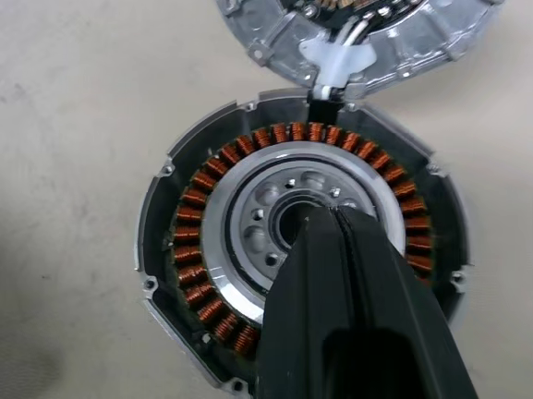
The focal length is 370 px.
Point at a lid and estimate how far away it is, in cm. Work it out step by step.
Position in the image: (354, 24)
Endpoints: (229, 27), (483, 27)
Apparent span = 483 - 229 = 254 px
True span: about 7.9 cm
Depth = focal length * true span / apparent span = 370 * 7.9 / 254 = 11.5 cm
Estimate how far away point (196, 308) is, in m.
0.097
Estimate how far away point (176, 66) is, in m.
0.164
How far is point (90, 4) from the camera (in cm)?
18.3
